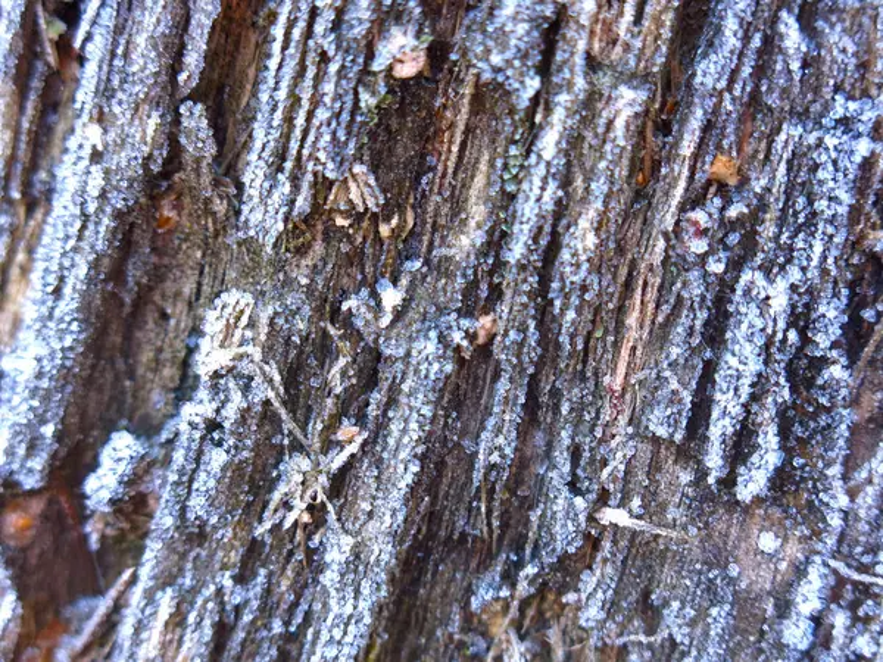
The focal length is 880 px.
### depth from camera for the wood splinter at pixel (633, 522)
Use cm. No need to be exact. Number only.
11

